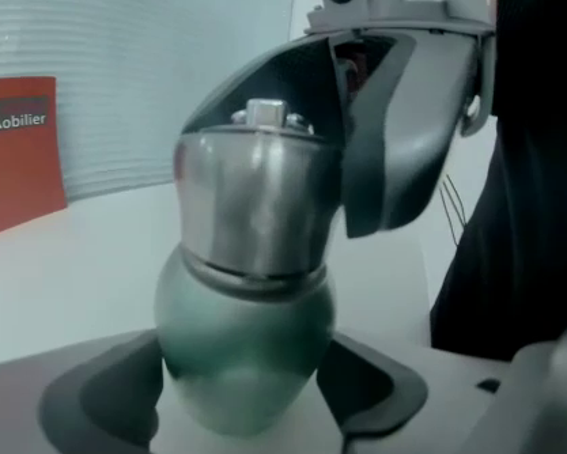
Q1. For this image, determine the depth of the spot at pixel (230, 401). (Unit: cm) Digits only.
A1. 8.3

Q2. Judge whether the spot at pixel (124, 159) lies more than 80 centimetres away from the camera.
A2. No

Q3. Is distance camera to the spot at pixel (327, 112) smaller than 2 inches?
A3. No

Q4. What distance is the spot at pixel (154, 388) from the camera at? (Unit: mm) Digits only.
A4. 74

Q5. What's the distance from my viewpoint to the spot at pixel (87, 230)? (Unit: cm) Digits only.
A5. 22.7

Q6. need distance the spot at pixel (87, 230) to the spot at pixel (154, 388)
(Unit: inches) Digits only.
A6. 11.5

